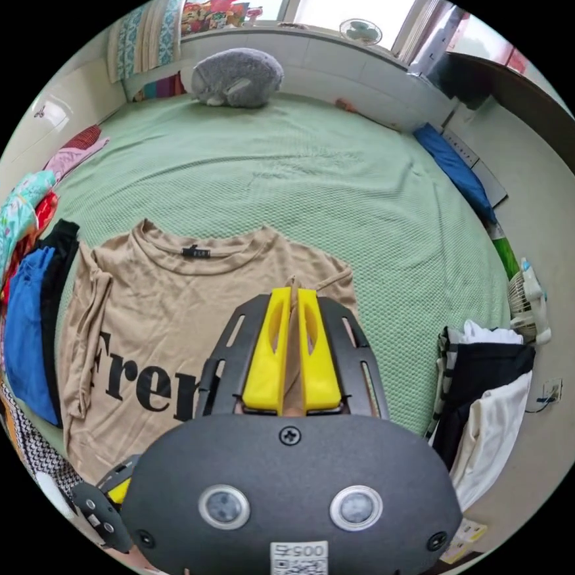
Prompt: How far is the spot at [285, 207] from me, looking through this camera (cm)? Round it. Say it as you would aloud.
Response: Twenty-nine centimetres.

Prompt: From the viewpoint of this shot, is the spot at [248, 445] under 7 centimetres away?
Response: Yes.

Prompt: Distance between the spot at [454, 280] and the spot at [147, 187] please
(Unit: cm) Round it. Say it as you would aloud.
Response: Sixty-six centimetres.

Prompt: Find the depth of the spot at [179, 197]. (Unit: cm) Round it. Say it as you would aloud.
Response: Twenty-eight centimetres.

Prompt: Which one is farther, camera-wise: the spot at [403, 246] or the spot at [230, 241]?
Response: The spot at [403, 246].

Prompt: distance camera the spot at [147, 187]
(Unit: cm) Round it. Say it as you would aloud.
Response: Twenty-eight centimetres.

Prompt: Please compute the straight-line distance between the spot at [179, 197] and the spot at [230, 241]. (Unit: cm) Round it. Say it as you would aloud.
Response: Fifteen centimetres.

